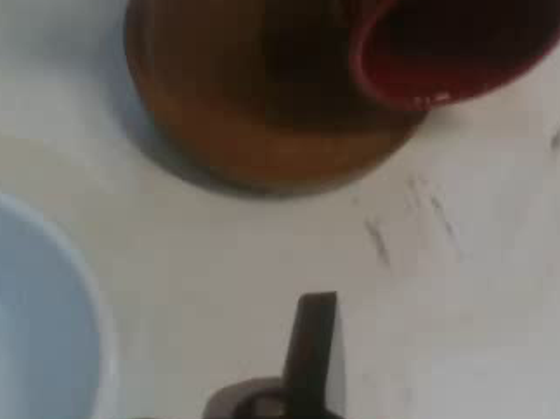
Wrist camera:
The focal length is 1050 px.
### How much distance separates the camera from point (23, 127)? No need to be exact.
47 cm

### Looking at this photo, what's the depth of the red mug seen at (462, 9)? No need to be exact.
46 cm

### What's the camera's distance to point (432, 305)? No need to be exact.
45 cm

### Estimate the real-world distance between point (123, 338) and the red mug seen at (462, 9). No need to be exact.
20 cm

